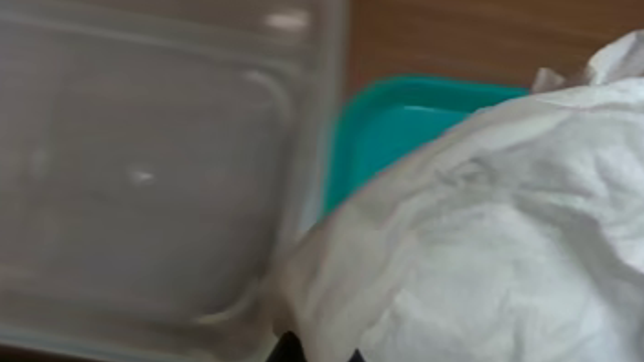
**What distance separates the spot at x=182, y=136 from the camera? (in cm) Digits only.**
34.4

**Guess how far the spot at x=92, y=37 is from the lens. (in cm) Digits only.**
35.8

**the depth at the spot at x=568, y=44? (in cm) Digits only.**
37.5

